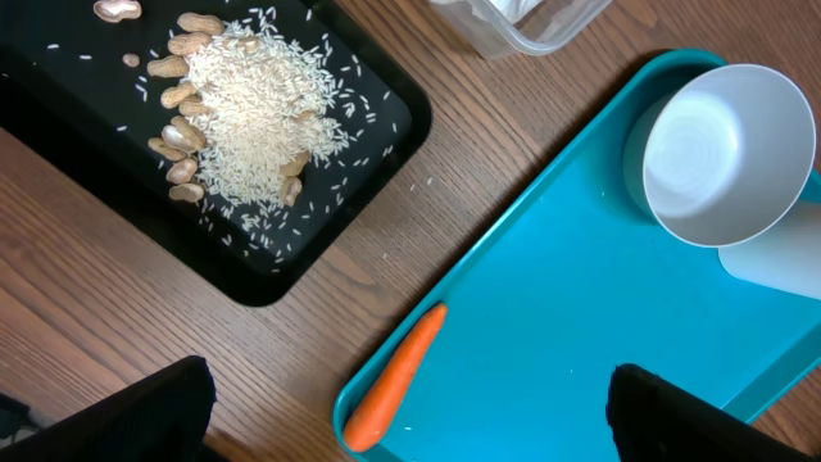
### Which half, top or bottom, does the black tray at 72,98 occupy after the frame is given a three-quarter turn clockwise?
bottom

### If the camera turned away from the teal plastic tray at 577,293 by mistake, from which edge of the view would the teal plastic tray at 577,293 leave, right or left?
right

